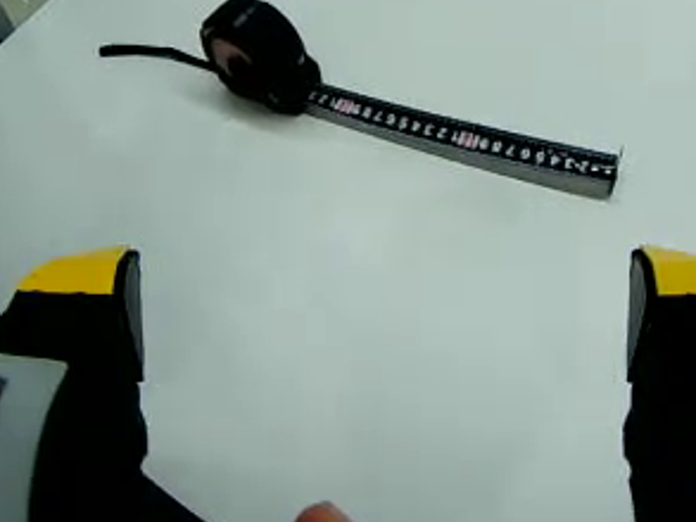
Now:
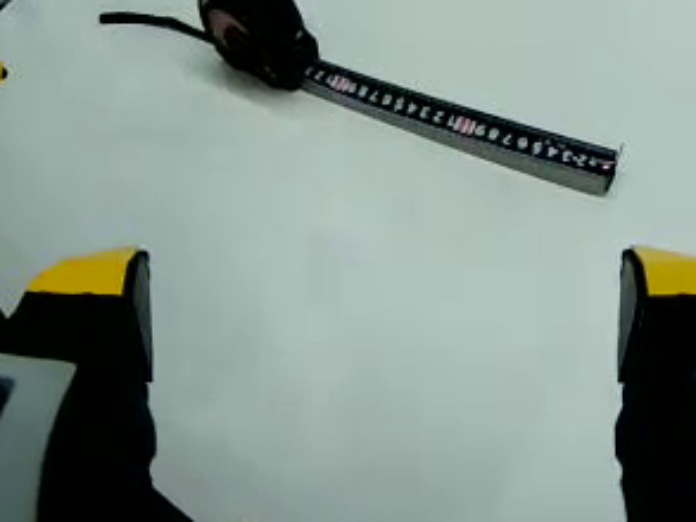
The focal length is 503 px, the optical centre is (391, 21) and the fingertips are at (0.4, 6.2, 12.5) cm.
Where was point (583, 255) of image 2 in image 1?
[586, 256]
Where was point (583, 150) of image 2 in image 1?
[584, 157]
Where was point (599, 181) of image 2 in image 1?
[601, 185]
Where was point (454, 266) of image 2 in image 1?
[465, 275]
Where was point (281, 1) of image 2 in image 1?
[282, 28]
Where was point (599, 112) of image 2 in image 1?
[597, 119]
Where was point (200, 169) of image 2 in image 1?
[208, 194]
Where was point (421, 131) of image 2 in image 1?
[425, 147]
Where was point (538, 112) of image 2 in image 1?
[537, 122]
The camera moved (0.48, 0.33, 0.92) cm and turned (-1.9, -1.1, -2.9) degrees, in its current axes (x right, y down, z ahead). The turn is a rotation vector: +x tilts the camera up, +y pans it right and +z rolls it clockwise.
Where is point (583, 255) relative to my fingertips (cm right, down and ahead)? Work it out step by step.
Same point in image 1: (586, 256)
Lens distortion: too large to triangulate
Estimated depth: about 24.8 cm
Right of the camera: about 10.8 cm
Down from the camera: about 13.2 cm
From the fingertips = (right, down, depth) - fingertips = (10.8, 13.2, 24.8) - (0.4, 6.2, 12.5) = (10.4, 7.0, 12.3) cm
If I closed now, would that point be between the fingertips? no
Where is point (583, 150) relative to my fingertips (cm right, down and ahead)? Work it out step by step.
Same point in image 1: (584, 157)
Lens distortion: too large to triangulate
Estimated depth: about 28.4 cm
Right of the camera: about 11.7 cm
Down from the camera: about 7.9 cm
From the fingertips = (right, down, depth) - fingertips = (11.7, 7.9, 28.4) - (0.4, 6.2, 12.5) = (11.3, 1.7, 15.9) cm
If I closed now, would that point be between the fingertips? no
